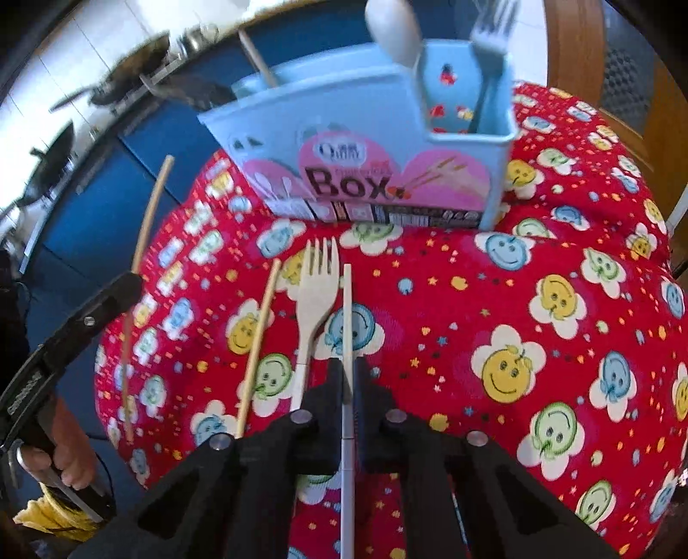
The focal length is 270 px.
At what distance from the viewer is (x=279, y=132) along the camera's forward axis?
0.126 metres

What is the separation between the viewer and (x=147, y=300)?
0.756 ft

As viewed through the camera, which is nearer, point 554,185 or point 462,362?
point 462,362

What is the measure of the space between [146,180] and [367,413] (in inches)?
29.46

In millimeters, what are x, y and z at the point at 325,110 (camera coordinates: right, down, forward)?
(-10, -91, 104)

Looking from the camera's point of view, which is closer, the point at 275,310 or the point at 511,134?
the point at 511,134

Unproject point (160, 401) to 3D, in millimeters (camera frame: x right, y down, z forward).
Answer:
(-153, 85, 167)

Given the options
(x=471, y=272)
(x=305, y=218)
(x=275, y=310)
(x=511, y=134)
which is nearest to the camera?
(x=511, y=134)

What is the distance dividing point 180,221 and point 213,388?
0.230 meters

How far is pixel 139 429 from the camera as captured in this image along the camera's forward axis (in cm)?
16.2

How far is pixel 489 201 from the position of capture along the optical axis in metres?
0.130

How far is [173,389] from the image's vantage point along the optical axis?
16.8cm

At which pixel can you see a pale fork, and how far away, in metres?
(316, 293), 0.157 metres

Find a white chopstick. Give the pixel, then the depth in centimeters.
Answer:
(347, 310), 14.5 centimeters

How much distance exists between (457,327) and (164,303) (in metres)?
0.252

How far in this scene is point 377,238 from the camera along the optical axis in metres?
0.169

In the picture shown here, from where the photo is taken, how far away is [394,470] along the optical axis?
0.067 metres

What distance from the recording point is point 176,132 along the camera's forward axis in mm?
460

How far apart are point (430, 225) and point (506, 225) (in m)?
0.064

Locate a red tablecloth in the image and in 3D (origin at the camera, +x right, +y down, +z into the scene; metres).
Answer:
(495, 301), at (0.080, 0.002, 0.125)
